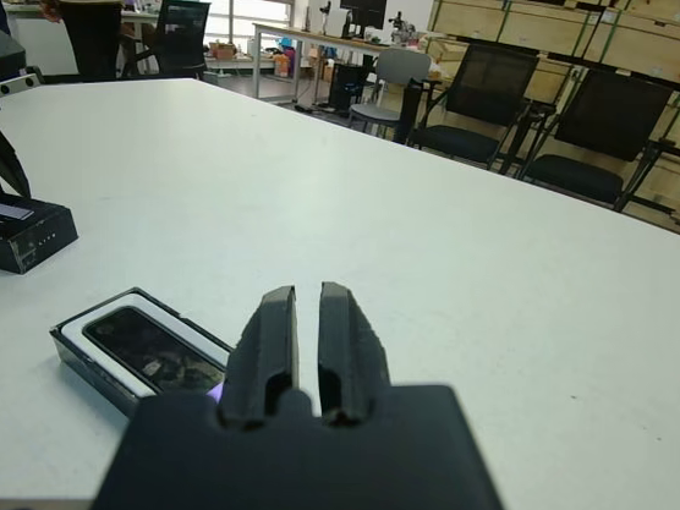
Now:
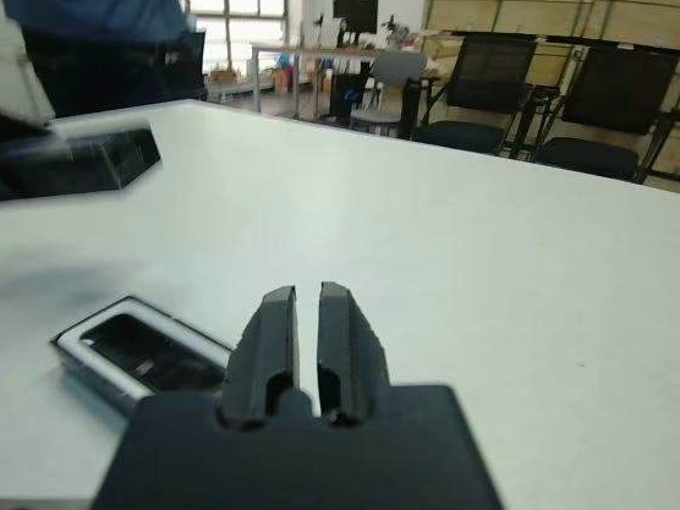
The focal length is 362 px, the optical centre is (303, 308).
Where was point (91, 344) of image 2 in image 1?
[93, 337]
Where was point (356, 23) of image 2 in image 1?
[363, 16]
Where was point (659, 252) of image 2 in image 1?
[641, 287]
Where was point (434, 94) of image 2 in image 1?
[435, 98]
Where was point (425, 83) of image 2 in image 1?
[426, 86]
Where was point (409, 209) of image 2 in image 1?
[409, 220]
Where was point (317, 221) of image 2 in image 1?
[319, 224]
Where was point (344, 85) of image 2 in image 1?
[345, 76]
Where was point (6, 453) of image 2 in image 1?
[2, 444]
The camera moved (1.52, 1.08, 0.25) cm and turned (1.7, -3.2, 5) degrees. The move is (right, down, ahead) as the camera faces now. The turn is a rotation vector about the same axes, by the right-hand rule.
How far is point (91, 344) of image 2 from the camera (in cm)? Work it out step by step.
Same point in image 1: (93, 337)
Lens distortion: small
With the camera's turn undone = (93, 337) rotated by (-1.7, 3.2, -5) degrees = (122, 364)
Parallax in x = 122 - 91 = 31 px
Pixels from centre = 122 - 303 = -181 px
Depth = (focal length * move right - pixels from centre * move ahead) / parallax = (362 * 1.52 - (-181) * 0.25) / 31 = (550.24 - (-45.25)) / 31 = 595.49 / 31 = 19.2 cm
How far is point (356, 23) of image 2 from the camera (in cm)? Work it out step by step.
Same point in image 1: (363, 16)
Lens distortion: small
With the camera's turn undone = (363, 16) rotated by (-1.7, 3.2, -5) degrees = (357, 26)
Parallax in y = 26 - 23 = 3 px, too small to triangulate
Depth ~ 342.5 cm
